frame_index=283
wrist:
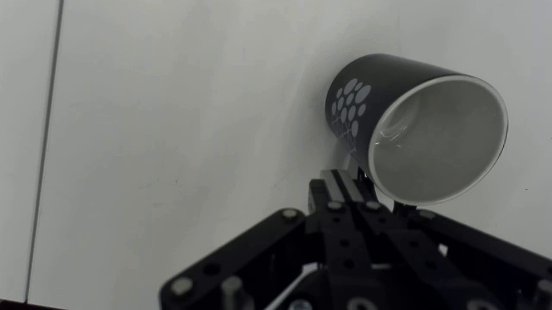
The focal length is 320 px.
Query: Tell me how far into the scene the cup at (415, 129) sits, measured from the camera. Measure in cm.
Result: 25.6 cm
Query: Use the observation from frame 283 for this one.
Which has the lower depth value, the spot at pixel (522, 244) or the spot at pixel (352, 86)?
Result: the spot at pixel (352, 86)
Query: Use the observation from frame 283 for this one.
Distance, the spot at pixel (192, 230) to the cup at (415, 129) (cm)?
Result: 22.1 cm
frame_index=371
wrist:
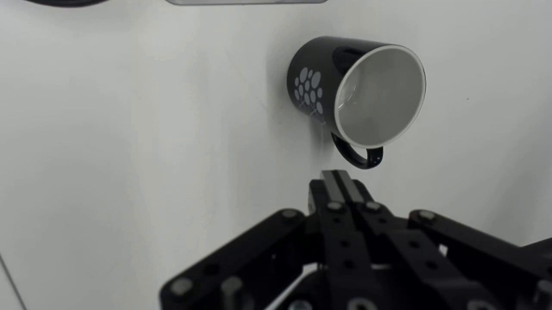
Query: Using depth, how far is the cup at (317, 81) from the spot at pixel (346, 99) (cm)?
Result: 9.8 cm
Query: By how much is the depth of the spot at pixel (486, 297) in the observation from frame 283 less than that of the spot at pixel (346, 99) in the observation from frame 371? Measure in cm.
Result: 26.1 cm
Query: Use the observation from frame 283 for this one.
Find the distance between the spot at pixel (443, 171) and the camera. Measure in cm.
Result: 21.6 cm
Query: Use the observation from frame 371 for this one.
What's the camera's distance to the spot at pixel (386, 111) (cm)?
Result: 28.2 cm
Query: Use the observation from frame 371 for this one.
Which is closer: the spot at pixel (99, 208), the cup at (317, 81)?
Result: the cup at (317, 81)
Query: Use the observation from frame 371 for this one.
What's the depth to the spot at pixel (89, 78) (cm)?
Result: 26.0 cm
